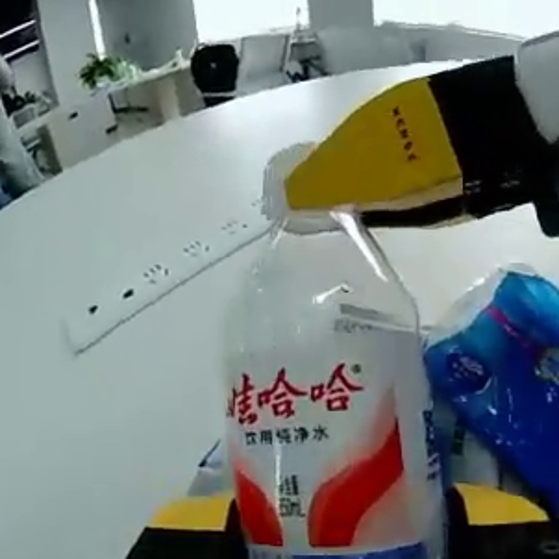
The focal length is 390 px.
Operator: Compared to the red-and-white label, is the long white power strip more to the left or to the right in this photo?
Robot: Left.
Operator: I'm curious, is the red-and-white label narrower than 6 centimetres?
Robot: Yes.
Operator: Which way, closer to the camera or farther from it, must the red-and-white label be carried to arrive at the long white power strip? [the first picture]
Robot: Farther.
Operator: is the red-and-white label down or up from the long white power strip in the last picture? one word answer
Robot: Down.
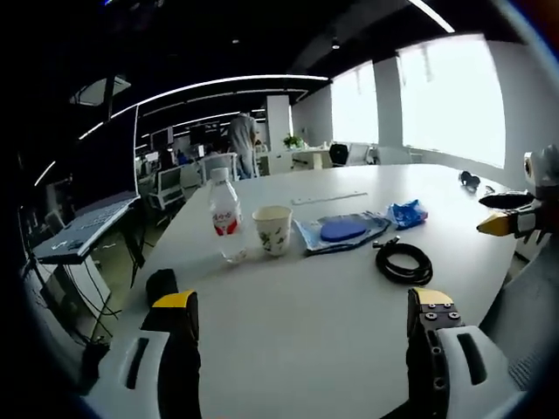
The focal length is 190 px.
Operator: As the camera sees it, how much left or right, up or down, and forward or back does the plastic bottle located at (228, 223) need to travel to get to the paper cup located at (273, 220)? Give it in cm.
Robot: Right 7.5 centimetres / up 0.4 centimetres / forward 1.3 centimetres.
